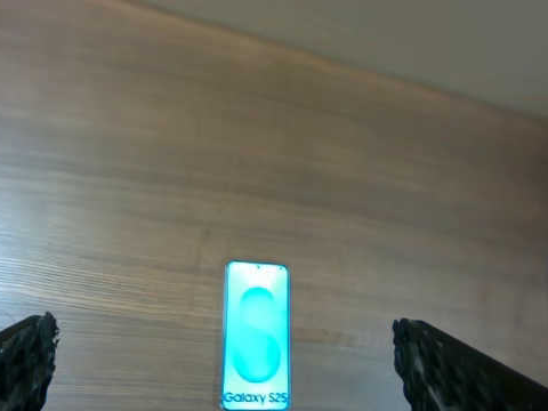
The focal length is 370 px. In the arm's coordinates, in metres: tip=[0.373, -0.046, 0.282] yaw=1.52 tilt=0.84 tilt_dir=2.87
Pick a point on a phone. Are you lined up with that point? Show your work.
Phone: at (257, 349)
Going straight down, the gripper lands at: (159, 341)
Error right in the image: about 0.098 m
Error up in the image: about -0.007 m
Image right, in the arm's axes = (cos(yaw), sin(yaw)) = (cos(1.52), sin(1.52)) = (0.051, 0.999)
Image up, in the arm's axes = (-sin(yaw), cos(yaw)) = (-0.999, 0.051)
Move = error right * image right + error up * image up = 0.098 * (0.051, 0.999) + (-0.007) * (-0.999, 0.051) = (0.012, 0.098) m
Goal = tip + move = (0.373, -0.046) + (0.012, 0.098) = (0.385, 0.052) m
Length of the move = sqrt(0.012^2 + 0.098^2) = 0.099 m
Lined up (within 0.02 m)? 0.099 >= 0.02, so no
